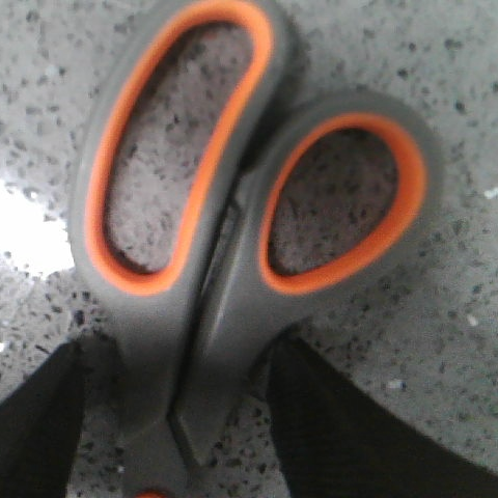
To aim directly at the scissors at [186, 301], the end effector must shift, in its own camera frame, up.
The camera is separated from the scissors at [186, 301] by 114 millimetres.
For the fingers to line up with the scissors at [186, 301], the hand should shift 1 millimetre right.
